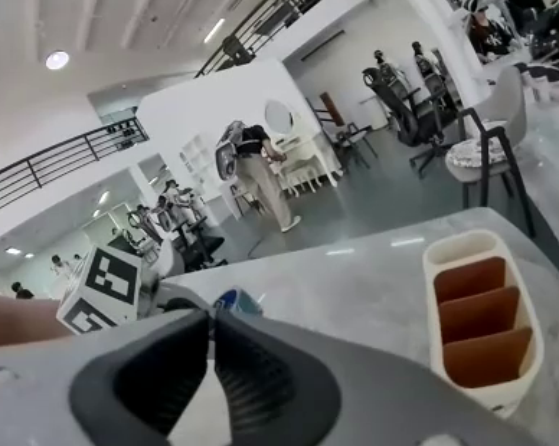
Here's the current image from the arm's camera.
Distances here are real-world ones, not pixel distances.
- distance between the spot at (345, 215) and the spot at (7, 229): 5.94 m
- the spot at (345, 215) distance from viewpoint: 2.43 m
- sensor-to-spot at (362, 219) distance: 2.20 m
